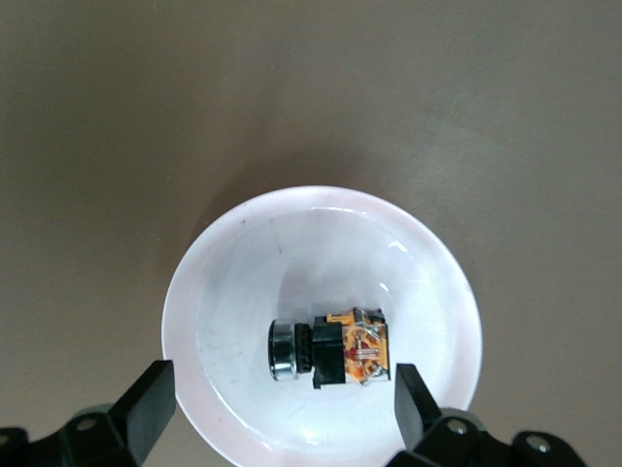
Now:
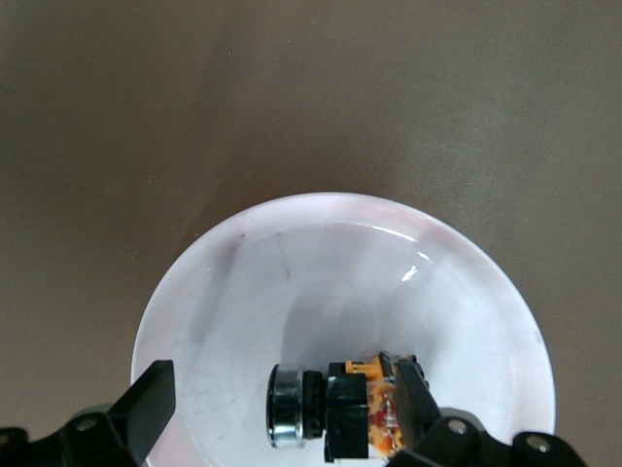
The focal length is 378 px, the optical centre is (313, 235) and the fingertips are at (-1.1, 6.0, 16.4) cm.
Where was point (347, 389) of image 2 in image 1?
[328, 333]
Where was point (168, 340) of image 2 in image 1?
[188, 307]
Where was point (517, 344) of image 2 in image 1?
[455, 296]
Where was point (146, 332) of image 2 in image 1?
[170, 303]
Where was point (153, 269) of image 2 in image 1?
[173, 251]
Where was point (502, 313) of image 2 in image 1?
[444, 273]
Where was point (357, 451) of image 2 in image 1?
[337, 378]
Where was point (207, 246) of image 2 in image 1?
[215, 232]
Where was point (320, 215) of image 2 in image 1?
[303, 203]
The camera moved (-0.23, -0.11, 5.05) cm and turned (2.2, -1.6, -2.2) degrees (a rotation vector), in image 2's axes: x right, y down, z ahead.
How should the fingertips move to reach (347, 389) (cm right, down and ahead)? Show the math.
Match in image 1: (328, 333)
Lens distortion: small
Without the rotation = (328, 333) rotated by (-2.2, 1.6, 2.2) degrees = (335, 350)
Parallax in y = 350 − 389 = -39 px
Pixels from centre = 350 − 235 = 115 px
Depth = (focal length × move down − pixels from centre × move ahead) ÷ parallax = (378 × (-0.11) − 115 × 5.05) ÷ (-39) = (-41.58 − 580.75) ÷ (-39) = -622.33 ÷ (-39) = 16.0 cm
Right of the camera = (x − centre x) × depth ÷ focal length = (347 − 313) × 16.0 ÷ 378 = 1.4 cm
Down from the camera = (y − centre y) × depth ÷ focal length = (389 − 235) × 16.0 ÷ 378 = 6.5 cm
From the fingertips = (right, down, depth) − fingertips = (1.4, 6.5, 16.0) − (-1.1, 6.0, 16.4) = (2.5, 0.5, -0.4) cm
Between the fingers? maybe
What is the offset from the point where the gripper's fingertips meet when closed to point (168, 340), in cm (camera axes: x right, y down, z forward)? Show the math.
Match in image 1: (188, 307)
Lens distortion: small
Without the rotation = (188, 307) rotated by (-2.2, 1.6, 2.2) degrees = (196, 317)
Parallax in x = 196 − 168 = 28 px
Pixels from centre = 196 − 313 = -117 px
Depth = (focal length × move right − pixels from centre × move ahead) ÷ parallax = (378 × (-0.23) − (-117) × 5.05) ÷ 28 = (-86.94 − (-590.85)) ÷ 28 = 503.91 ÷ 28 = 18.0 cm
Right of the camera = (x − centre x) × depth ÷ focal length = (168 − 313) × 18.0 ÷ 378 = -6.9 cm
Down from the camera = (y − centre y) × depth ÷ focal length = (340 − 235) × 18.0 ÷ 378 = 5.0 cm
From the fingertips = (right, down, depth) − fingertips = (-6.9, 5.0, 18.0) − (-1.1, 6.0, 16.4) = (-5.8, -1.0, 1.6) cm
Between the fingers? no
